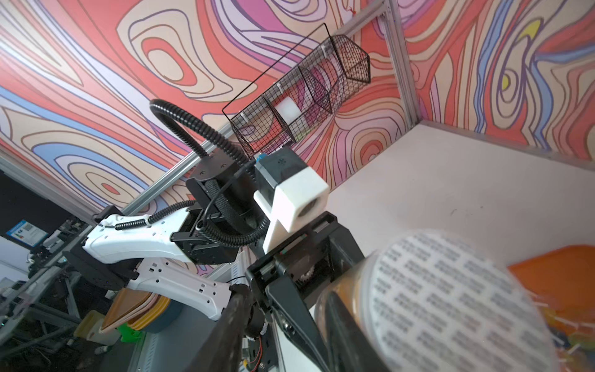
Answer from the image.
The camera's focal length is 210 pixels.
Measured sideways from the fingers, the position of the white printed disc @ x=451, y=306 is 4.8 centimetres right.
